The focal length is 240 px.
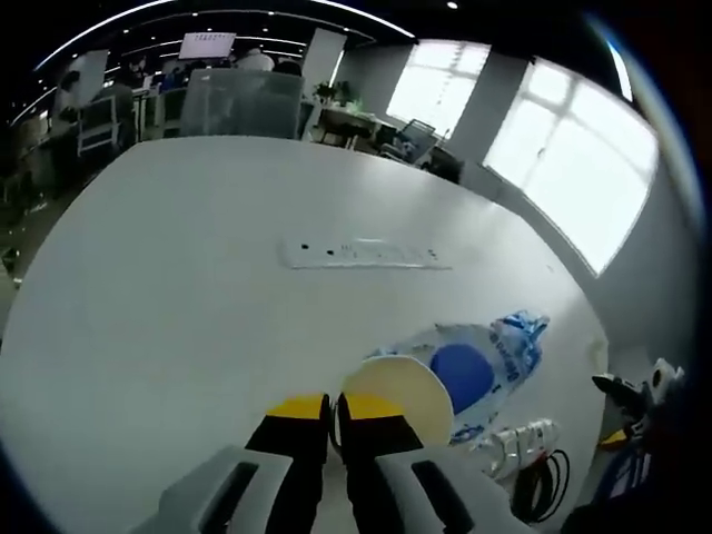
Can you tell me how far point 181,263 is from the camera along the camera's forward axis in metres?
0.244

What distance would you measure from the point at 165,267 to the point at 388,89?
174.34 inches

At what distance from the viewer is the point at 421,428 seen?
0.373 ft

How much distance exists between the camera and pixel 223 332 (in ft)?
0.681

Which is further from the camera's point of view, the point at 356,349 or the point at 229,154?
the point at 229,154

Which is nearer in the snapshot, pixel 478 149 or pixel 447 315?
pixel 447 315

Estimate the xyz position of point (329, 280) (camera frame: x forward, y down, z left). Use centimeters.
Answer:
(28.8, -0.1, 2.2)

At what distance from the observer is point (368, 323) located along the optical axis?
0.855 ft

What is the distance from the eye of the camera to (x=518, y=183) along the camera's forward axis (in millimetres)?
1761

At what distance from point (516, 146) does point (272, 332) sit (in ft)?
8.881

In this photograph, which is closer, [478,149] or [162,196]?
[162,196]

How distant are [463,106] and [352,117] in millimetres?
1416

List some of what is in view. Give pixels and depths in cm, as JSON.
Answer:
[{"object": "white tabletop", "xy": [179, 299], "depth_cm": 21.3}]

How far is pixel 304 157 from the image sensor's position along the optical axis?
545 millimetres

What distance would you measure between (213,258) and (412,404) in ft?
0.889

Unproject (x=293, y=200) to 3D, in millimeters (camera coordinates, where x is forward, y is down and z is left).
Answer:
(388, -141, 96)

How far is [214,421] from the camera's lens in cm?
15.1

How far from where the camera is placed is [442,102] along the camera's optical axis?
2299 mm
